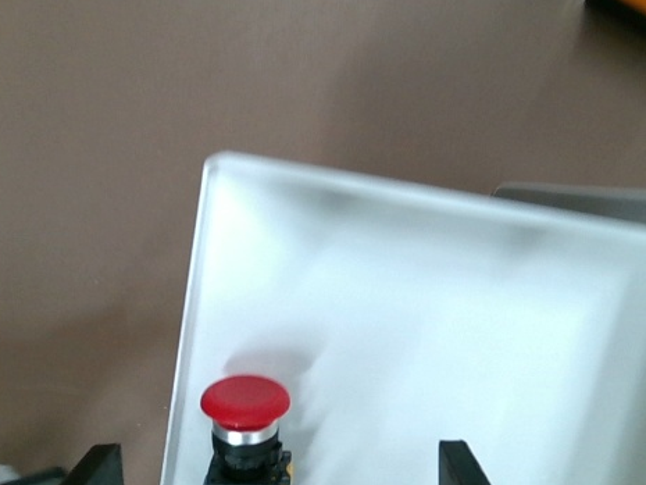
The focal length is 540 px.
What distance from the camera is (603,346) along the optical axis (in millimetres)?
252

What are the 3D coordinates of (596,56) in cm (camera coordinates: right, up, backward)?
(19.2, 13.0, -37.9)

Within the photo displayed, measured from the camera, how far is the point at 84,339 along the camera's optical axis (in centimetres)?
39.2

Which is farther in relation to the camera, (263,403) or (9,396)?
(9,396)

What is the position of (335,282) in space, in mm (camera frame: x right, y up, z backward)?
(6, -19, -247)

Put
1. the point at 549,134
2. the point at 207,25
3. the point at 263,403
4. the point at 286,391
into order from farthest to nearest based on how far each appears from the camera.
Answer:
the point at 549,134 → the point at 207,25 → the point at 286,391 → the point at 263,403

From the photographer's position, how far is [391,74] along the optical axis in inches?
14.76

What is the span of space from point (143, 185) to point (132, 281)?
7.0 cm

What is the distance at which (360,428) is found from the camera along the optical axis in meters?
0.259

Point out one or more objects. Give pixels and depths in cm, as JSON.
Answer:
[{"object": "drawer", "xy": [450, 282], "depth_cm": 25.1}]

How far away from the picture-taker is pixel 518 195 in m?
0.387

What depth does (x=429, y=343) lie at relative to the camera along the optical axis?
255mm

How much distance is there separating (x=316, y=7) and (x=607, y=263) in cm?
24.6

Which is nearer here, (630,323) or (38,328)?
(630,323)

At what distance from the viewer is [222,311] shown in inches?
9.61

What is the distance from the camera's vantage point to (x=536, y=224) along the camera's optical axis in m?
0.248

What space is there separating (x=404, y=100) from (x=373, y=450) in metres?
0.235

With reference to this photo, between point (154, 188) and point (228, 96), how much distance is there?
8.2cm
